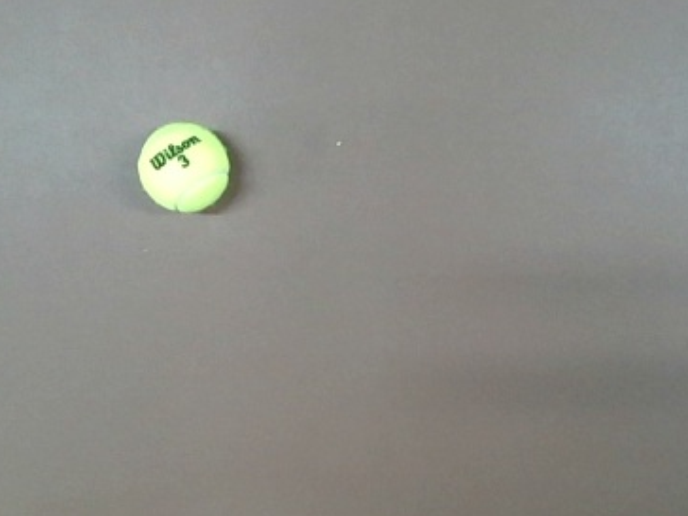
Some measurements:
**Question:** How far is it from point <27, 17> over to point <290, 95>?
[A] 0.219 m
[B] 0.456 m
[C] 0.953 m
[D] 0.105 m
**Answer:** [A]

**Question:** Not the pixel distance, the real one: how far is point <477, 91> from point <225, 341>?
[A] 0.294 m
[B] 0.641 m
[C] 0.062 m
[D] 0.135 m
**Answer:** [A]

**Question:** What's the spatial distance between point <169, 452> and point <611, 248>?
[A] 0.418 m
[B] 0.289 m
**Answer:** [A]

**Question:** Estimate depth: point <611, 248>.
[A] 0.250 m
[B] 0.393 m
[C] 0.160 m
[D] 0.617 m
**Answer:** [D]

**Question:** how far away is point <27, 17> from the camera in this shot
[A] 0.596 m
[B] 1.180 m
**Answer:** [A]

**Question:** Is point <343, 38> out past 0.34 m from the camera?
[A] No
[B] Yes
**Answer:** [B]

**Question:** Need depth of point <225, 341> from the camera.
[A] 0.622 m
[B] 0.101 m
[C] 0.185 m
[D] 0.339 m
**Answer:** [A]

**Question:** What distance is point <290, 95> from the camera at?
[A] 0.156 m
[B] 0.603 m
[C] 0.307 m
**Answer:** [B]

